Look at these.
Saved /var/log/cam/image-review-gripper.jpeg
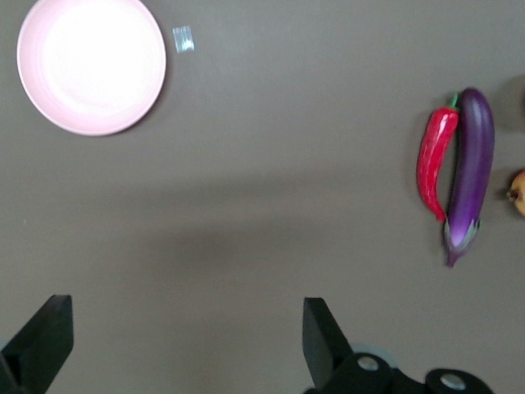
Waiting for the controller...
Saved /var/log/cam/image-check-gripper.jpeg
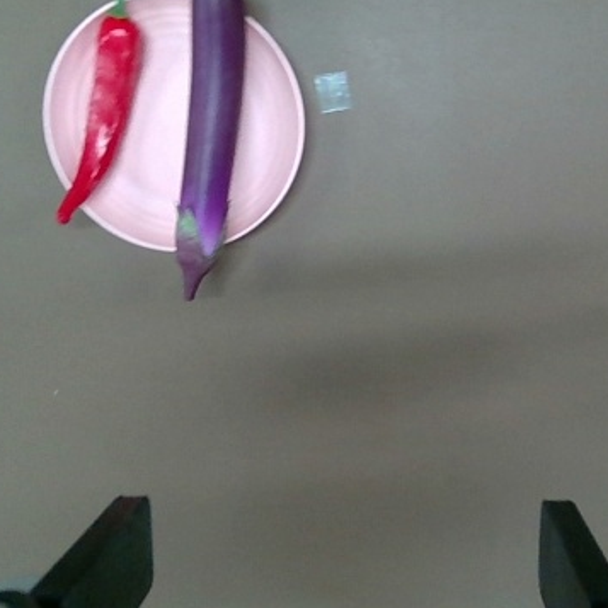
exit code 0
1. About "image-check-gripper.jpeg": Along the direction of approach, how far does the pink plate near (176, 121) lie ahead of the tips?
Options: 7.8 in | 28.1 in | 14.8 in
14.8 in
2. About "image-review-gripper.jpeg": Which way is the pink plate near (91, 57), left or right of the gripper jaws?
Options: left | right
left
